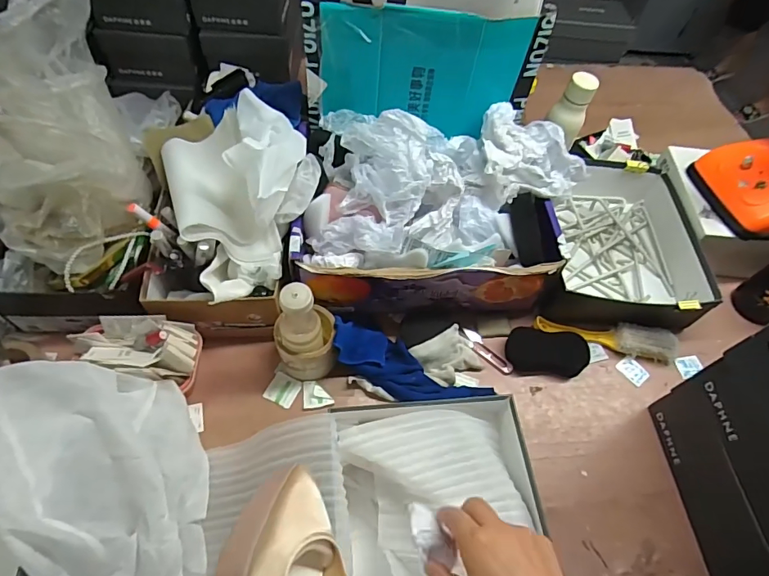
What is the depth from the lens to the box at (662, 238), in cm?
84.0
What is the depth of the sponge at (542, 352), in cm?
73.3
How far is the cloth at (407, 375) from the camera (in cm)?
68.0
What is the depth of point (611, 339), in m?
0.73
